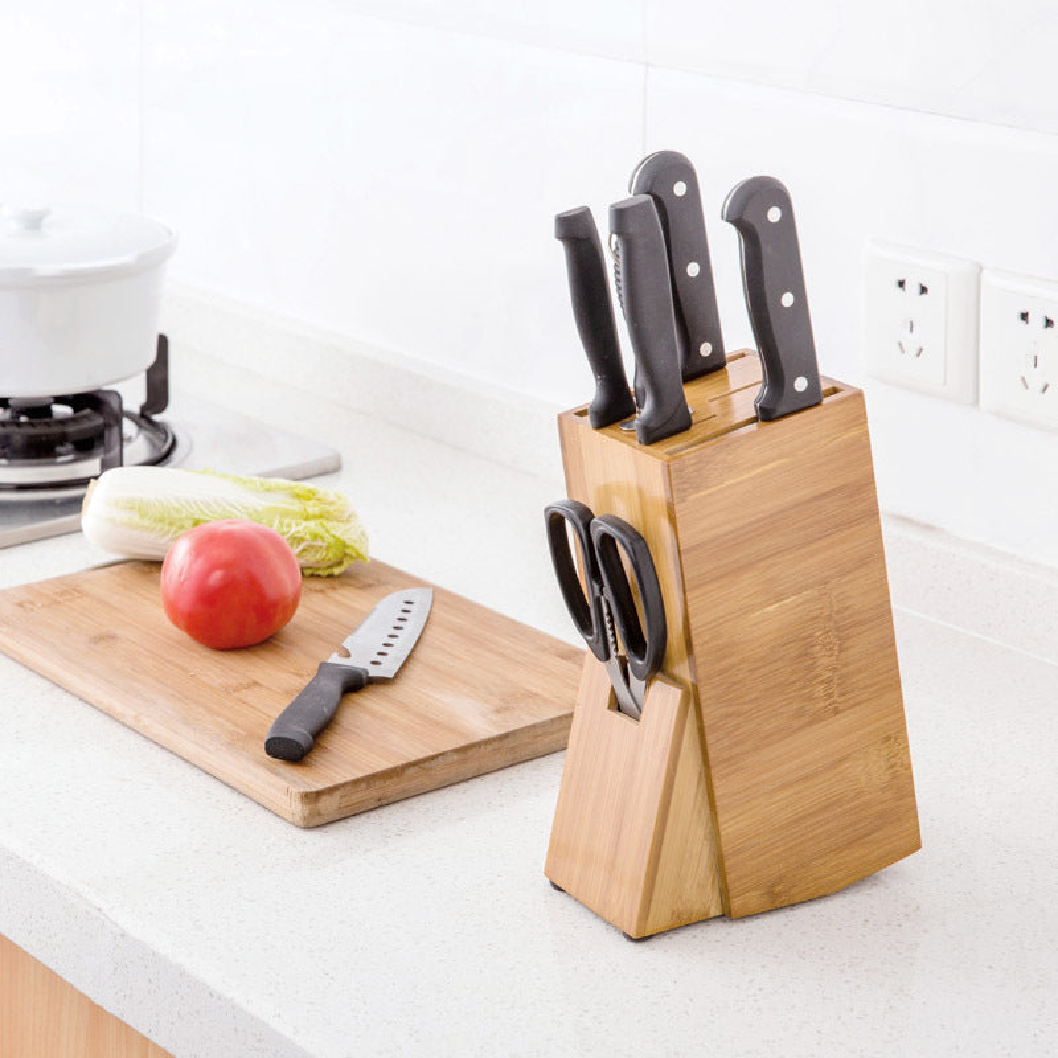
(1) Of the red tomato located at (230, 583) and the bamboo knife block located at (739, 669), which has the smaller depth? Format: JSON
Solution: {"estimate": "bamboo knife block"}
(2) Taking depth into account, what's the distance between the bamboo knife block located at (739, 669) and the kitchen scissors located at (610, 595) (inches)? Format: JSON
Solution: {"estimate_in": 2.5}
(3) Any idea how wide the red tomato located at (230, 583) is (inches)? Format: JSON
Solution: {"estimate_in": 2.9}
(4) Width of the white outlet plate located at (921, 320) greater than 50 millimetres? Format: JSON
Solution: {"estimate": true}
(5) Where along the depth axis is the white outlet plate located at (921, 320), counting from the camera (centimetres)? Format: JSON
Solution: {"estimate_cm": 142.9}
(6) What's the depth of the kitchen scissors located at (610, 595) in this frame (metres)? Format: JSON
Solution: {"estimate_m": 1.104}
